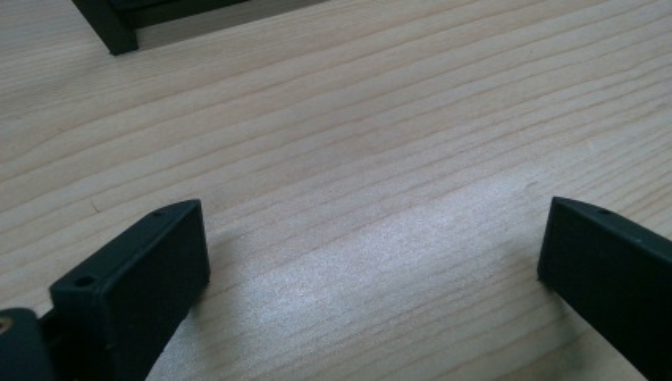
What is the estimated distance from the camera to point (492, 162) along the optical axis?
11.6cm

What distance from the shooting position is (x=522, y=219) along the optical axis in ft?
0.353

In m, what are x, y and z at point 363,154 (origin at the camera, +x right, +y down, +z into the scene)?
(0.009, -0.012, 0.118)

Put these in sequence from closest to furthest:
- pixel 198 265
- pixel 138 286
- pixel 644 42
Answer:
pixel 138 286 < pixel 198 265 < pixel 644 42

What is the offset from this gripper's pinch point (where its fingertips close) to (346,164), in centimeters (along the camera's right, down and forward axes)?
(-0.6, -1.6, 0.3)

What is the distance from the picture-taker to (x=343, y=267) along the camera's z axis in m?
0.102

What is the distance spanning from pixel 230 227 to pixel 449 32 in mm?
116

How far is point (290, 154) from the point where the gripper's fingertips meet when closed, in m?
0.032

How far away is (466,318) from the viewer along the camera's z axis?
9.5cm

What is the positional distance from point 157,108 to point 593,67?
16.7cm

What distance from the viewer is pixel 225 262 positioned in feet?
0.337

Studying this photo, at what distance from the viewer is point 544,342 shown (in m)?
0.093

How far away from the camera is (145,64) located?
0.135 meters

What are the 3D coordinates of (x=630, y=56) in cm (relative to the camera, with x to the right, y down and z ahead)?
(11.6, -5.3, 13.5)

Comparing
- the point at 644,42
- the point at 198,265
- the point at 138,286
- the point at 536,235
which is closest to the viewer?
the point at 138,286

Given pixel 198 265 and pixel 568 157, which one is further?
pixel 568 157

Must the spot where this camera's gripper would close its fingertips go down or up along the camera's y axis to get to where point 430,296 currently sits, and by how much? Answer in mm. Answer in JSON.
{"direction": "down", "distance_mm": 23}

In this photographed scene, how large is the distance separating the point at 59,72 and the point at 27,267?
7.8 cm

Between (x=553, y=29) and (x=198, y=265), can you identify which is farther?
(x=553, y=29)

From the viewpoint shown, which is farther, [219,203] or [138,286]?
[219,203]

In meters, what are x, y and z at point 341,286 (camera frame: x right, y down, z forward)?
(0.001, 0.028, 0.100)

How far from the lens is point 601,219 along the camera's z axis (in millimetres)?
68

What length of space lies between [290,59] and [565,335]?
12.9 cm

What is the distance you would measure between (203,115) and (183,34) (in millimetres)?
44

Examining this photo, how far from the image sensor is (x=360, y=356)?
0.092m

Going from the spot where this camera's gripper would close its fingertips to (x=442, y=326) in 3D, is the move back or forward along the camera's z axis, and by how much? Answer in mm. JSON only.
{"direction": "back", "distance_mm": 19}

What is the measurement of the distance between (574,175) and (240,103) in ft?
0.390
